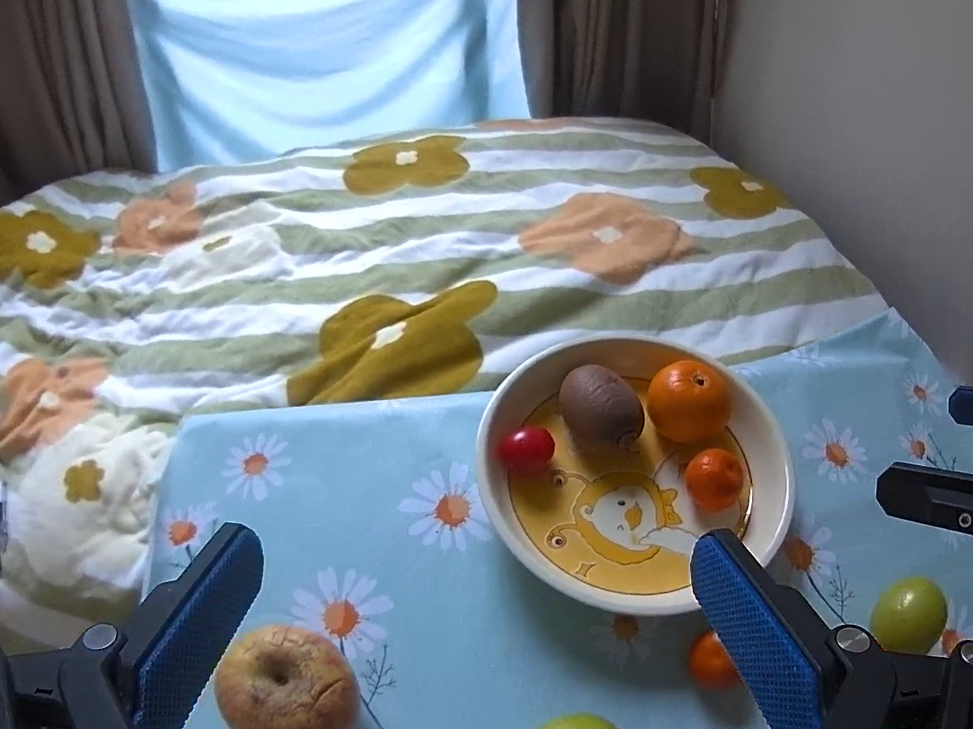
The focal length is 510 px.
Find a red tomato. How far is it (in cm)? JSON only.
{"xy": [526, 450], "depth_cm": 29.9}
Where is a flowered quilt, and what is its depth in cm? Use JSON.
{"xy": [103, 308], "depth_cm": 75.8}
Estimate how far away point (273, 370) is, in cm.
65.8
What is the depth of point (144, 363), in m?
0.680
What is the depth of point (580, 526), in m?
0.289
